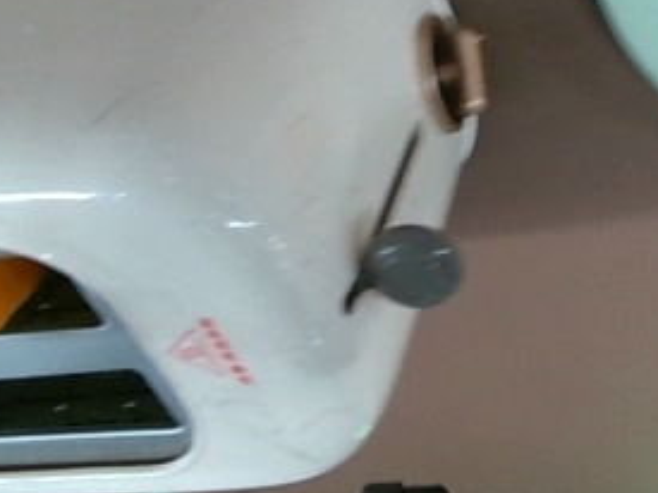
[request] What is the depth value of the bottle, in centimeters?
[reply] I don't see the bottle anywhere in the frame.
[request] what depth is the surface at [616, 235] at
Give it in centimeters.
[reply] 37.9 centimetres.
